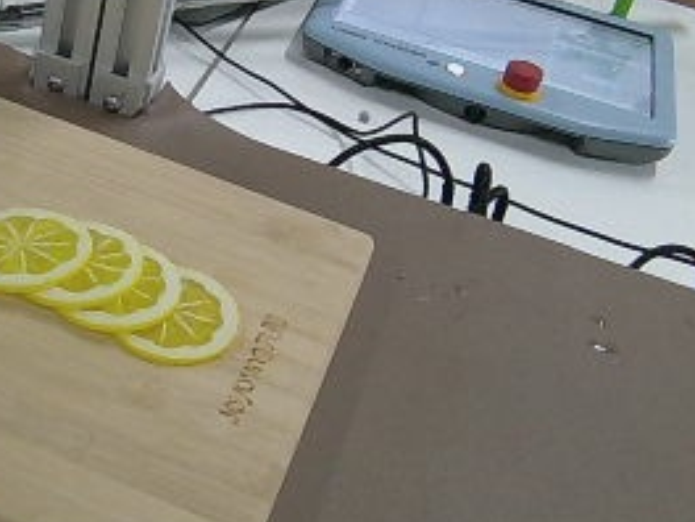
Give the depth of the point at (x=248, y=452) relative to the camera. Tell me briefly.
Depth: 45.7 cm.

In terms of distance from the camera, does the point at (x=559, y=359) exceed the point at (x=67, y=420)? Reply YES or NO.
YES

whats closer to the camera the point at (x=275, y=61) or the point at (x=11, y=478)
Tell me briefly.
Closer: the point at (x=11, y=478)

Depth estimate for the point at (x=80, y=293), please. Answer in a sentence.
That's 48.4 cm.

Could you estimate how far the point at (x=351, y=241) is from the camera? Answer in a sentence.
Its depth is about 58.5 cm.

